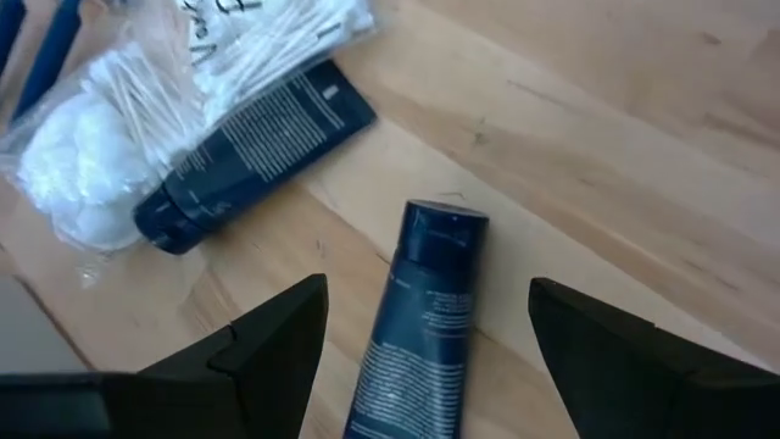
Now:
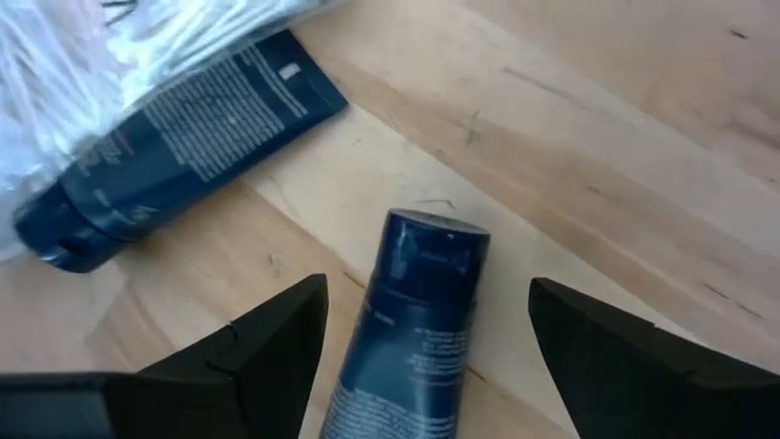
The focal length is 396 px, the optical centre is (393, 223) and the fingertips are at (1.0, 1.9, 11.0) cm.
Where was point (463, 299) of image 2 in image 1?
[465, 267]
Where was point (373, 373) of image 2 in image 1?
[396, 328]
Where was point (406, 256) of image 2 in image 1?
[418, 234]
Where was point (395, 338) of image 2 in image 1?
[412, 299]
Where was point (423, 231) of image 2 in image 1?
[433, 215]
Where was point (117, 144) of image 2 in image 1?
[202, 155]
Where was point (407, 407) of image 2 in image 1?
[423, 356]
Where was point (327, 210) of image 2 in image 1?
[361, 203]
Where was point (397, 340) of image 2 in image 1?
[413, 300]
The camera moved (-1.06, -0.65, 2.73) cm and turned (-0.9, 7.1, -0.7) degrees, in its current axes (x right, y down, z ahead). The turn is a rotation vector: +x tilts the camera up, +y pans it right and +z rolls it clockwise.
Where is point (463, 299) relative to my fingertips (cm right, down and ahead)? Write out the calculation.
In image 1: (465, 267)
Lens distortion: small
Without the rotation = (465, 267) rotated by (0.9, -7.1, 0.7) degrees = (415, 261)
Shift in x = 415 - 463 = -48 px
Pixels from centre = 415 - 393 = 22 px
Depth = (focal length × move right - pixels from centre × move ahead) / shift = (396 × (-1.06) - 22 × 2.73) / (-48) = (-419.76 - 60.06) / (-48) = -479.82 / (-48) = 10.0 cm
Right of the camera = (x - centre x) × depth / focal length = (463 - 393) × 10.0 / 396 = 1.8 cm
Down from the camera = (y - centre y) × depth / focal length = (299 - 223) × 10.0 / 396 = 1.9 cm
Offset = (right, down, depth) - fingertips = (1.8, 1.9, 10.0) - (1.0, 1.9, 11.0) = (0.8, 0.0, -1.0) cm
Between the fingers? yes
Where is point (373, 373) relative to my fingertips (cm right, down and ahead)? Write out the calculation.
In image 1: (396, 328)
Lens distortion: small
Without the rotation = (396, 328) rotated by (0.9, -7.1, 0.7) degrees = (346, 322)
Shift in y = 322 - 373 = -51 px
Pixels from centre = 322 - 223 = 99 px
Depth = (focal length × move down - pixels from centre × move ahead) / shift = (396 × (-0.65) - 99 × 2.73) / (-51) = (-257.4 - 270.27) / (-51) = -527.67 / (-51) = 10.3 cm
Right of the camera = (x - centre x) × depth / focal length = (373 - 393) × 10.3 / 396 = -0.5 cm
Down from the camera = (y - centre y) × depth / focal length = (373 - 223) × 10.3 / 396 = 3.9 cm
Offset = (right, down, depth) - fingertips = (-0.5, 3.9, 10.3) - (1.0, 1.9, 11.0) = (-1.5, 2.0, -0.7) cm
Between the fingers? maybe
